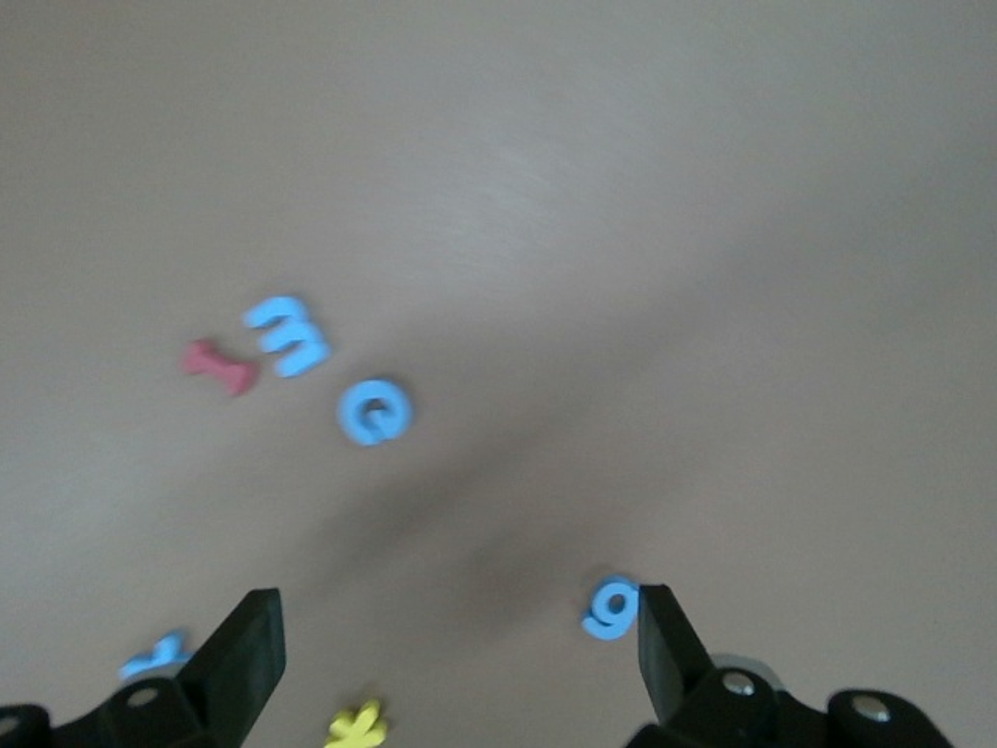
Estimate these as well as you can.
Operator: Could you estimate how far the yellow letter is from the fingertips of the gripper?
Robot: roughly 22 centimetres
